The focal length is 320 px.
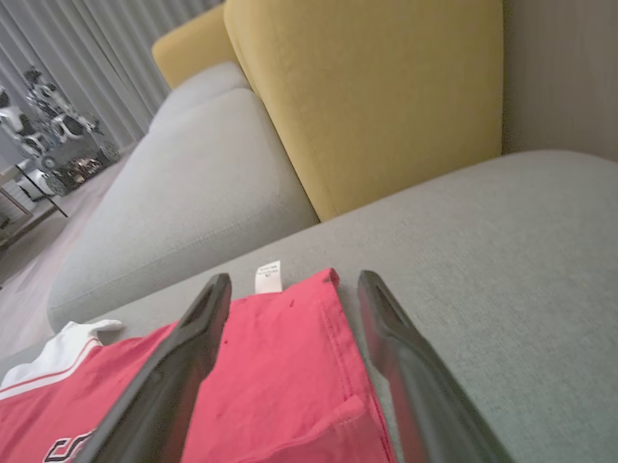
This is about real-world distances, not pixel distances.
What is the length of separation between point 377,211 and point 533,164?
171mm

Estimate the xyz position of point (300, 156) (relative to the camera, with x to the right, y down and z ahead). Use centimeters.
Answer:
(-1.2, -11.2, 49.0)

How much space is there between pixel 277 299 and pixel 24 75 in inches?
144.67

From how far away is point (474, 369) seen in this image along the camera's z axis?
0.195 metres

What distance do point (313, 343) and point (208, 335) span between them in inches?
6.16

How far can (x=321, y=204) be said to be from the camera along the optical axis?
0.544 m

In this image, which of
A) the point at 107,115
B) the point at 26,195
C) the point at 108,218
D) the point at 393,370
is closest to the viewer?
the point at 393,370

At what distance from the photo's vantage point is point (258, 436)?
195 mm

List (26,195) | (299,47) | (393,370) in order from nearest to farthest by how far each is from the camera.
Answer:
(393,370), (299,47), (26,195)

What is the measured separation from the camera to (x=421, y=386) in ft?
0.215

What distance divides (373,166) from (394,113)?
75mm

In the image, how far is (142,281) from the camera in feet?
1.788

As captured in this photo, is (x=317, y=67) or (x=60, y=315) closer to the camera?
(x=317, y=67)

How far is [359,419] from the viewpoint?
0.165m

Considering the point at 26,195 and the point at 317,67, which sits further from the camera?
the point at 26,195

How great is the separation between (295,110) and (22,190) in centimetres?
359.8

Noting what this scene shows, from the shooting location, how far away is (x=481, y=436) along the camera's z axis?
5.4cm

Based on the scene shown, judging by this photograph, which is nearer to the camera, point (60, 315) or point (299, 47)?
point (299, 47)

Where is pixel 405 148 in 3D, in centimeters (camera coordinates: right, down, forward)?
(13.7, -11.6, 46.9)

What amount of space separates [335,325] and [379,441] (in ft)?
0.263

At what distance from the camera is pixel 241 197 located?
0.578 m

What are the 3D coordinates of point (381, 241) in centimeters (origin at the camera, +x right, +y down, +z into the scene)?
(7.2, 1.0, 32.2)

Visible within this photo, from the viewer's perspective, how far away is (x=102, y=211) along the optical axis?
0.767m
